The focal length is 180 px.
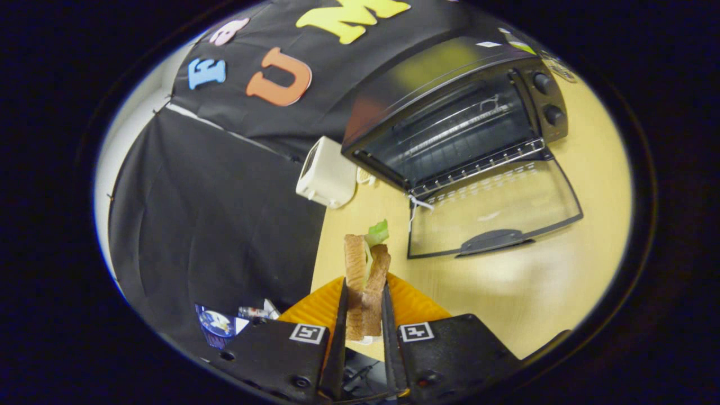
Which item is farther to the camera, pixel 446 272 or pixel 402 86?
pixel 446 272

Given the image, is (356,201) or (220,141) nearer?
(356,201)

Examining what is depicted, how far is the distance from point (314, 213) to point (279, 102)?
29.58 inches

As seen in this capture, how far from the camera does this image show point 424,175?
338 mm

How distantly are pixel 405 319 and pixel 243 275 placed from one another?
105.0 centimetres

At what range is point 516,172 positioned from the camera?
0.229 m

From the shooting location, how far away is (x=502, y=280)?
192 mm

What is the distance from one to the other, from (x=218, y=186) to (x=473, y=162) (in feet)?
3.569

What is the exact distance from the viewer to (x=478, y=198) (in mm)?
278

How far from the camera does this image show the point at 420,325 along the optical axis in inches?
2.62

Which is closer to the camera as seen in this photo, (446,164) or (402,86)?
(402,86)

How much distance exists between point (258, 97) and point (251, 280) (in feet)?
3.589

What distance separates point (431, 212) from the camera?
34.9cm

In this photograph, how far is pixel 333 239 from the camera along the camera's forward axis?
585mm

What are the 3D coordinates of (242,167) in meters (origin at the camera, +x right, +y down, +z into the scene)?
(-0.682, -0.271, 0.838)

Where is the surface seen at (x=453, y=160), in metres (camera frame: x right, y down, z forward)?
(0.165, -0.107, 0.305)

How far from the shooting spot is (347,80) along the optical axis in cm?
54.7

